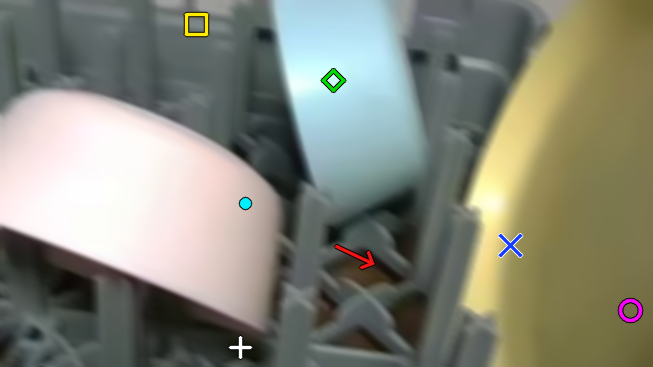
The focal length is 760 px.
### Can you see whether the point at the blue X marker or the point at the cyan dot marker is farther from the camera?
The point at the blue X marker, I'd say.

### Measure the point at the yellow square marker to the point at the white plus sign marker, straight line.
About 8.7 inches.

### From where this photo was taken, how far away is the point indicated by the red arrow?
Its depth is about 14.4 inches.

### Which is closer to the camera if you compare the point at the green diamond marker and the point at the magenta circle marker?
Closer: the point at the magenta circle marker

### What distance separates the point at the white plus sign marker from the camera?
12.1 inches.

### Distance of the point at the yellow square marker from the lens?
I'd say 17.8 inches.

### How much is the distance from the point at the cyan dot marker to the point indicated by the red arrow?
The distance is about 5.2 inches.

